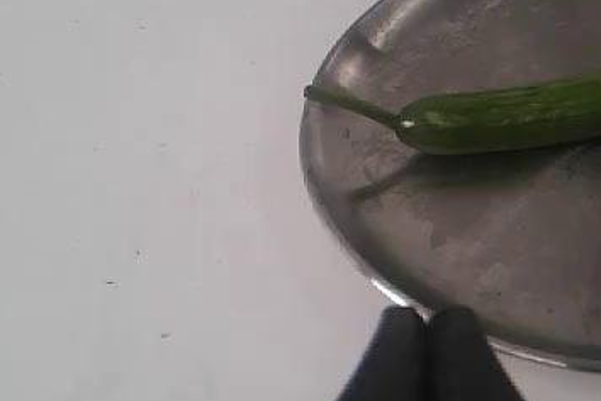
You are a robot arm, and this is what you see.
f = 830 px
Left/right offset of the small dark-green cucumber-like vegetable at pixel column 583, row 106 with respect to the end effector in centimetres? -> right 6.3
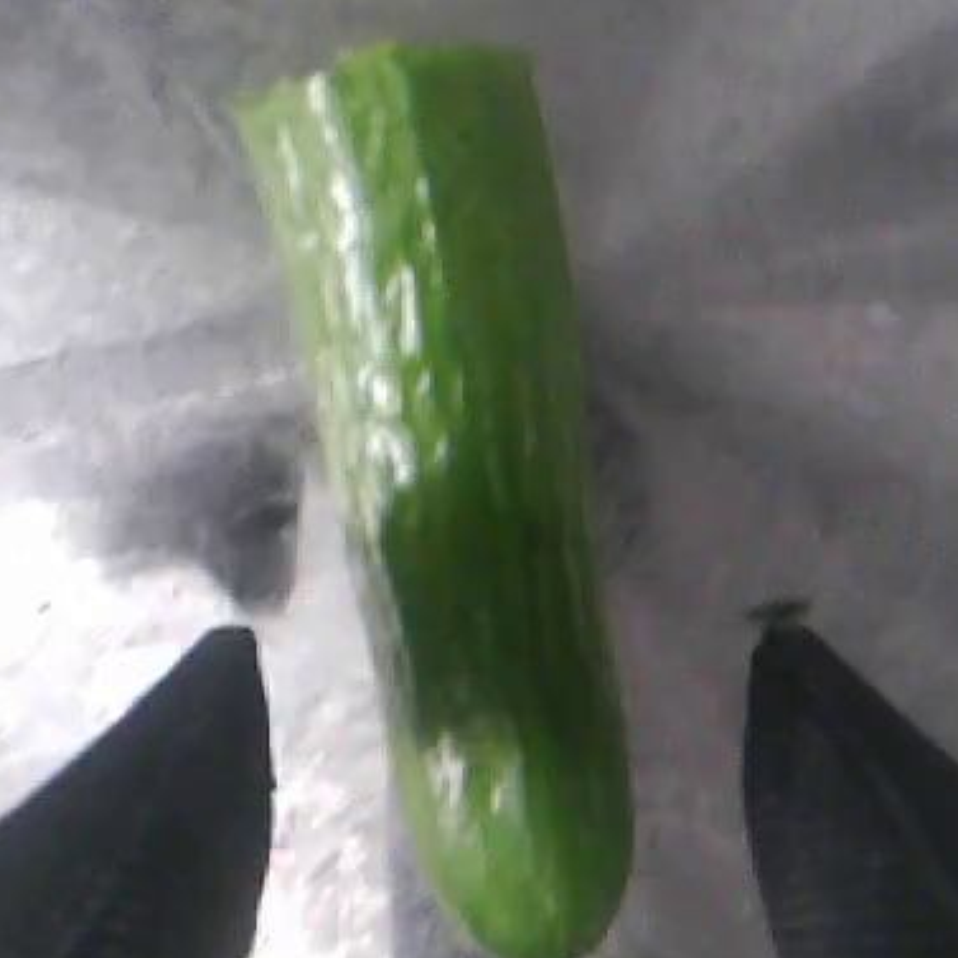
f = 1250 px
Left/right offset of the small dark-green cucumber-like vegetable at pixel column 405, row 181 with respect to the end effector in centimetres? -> left 0.9
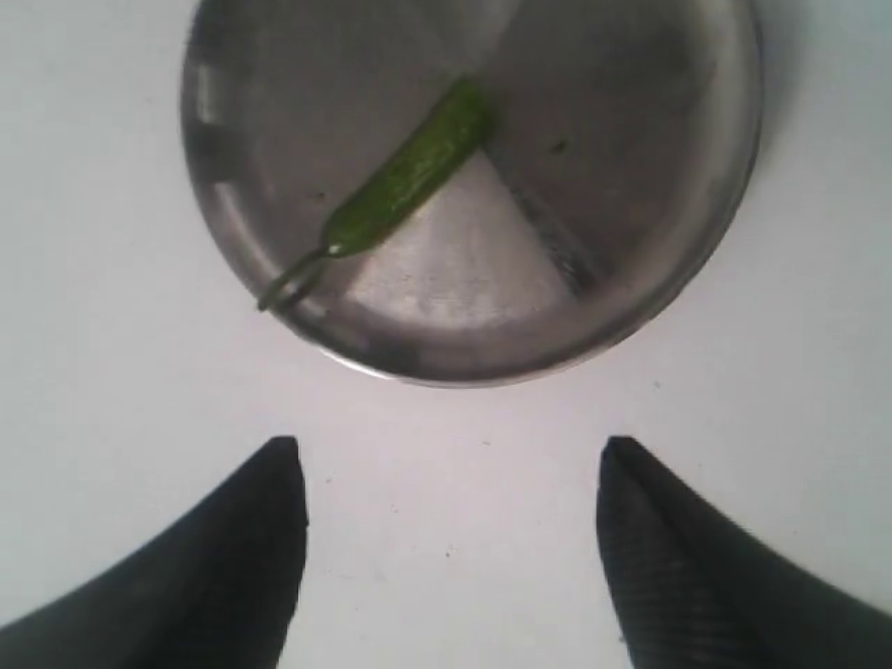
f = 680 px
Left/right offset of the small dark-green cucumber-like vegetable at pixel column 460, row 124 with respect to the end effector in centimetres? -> right 0.6
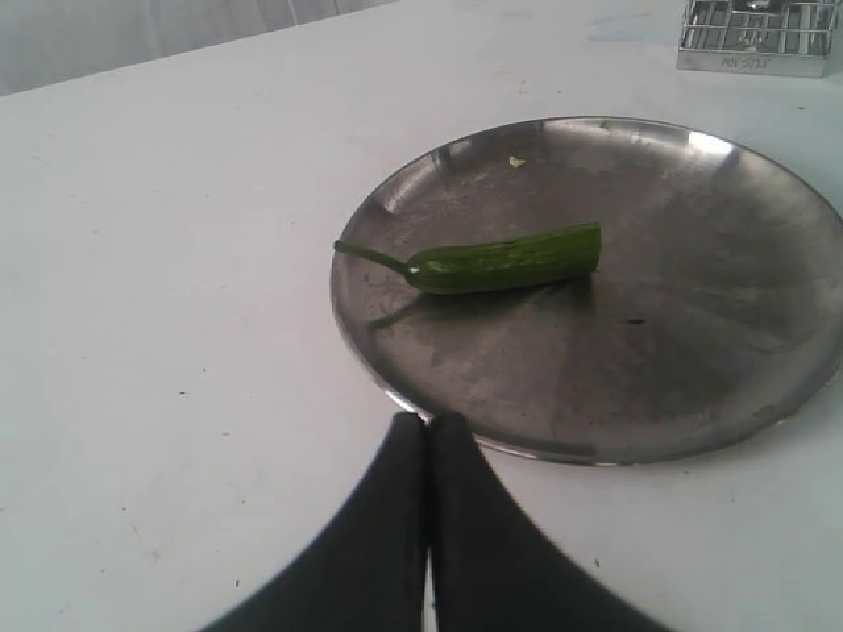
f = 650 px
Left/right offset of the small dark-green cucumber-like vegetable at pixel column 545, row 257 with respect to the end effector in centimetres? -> right 6.1
